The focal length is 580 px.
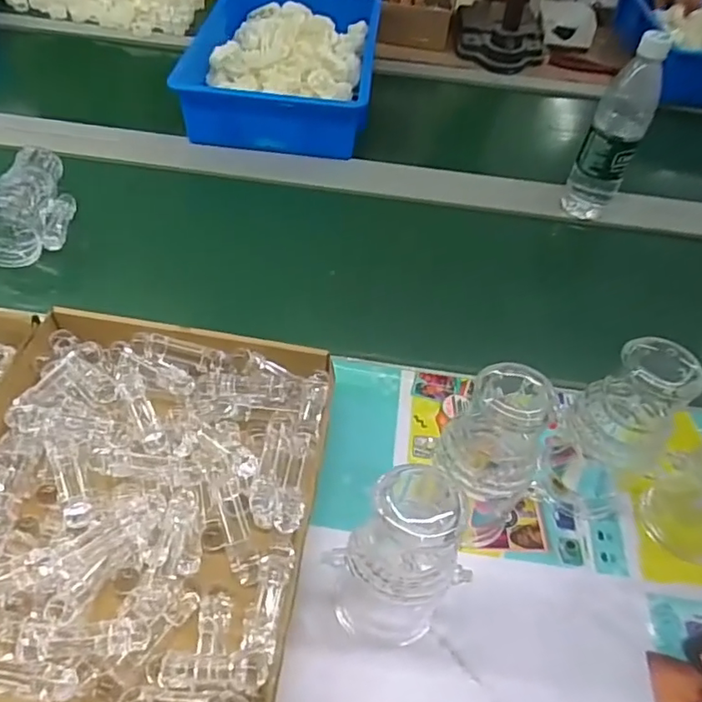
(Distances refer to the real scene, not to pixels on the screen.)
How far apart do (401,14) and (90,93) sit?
34.93 inches

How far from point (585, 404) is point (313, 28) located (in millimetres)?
801

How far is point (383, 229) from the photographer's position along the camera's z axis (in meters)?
1.011

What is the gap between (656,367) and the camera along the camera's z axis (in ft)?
1.406

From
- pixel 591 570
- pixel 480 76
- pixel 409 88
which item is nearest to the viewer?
pixel 591 570

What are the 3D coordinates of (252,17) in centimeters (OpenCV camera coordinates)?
(-17.8, -60.1, 105.7)

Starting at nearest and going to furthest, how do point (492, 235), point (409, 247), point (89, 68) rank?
1. point (492, 235)
2. point (409, 247)
3. point (89, 68)

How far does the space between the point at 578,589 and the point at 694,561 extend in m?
0.126

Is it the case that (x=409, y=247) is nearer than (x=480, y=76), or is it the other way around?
(x=409, y=247)

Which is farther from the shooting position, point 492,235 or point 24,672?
point 492,235

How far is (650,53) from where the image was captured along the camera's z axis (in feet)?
2.179

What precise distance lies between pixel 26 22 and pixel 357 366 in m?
1.042

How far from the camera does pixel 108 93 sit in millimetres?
1550

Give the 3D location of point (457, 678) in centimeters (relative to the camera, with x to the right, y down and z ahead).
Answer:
(7.8, 24.2, 42.8)

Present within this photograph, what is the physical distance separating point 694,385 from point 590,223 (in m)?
0.439

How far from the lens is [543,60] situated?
111.4 centimetres

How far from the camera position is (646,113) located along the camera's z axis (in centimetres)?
70.3

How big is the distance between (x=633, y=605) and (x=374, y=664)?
212mm

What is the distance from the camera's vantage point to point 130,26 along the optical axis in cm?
110.0

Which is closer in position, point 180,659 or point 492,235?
point 180,659

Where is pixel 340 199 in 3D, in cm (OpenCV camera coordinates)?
(-1.8, -26.4, 102.3)

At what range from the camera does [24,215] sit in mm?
665

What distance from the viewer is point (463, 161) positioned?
4.611 ft
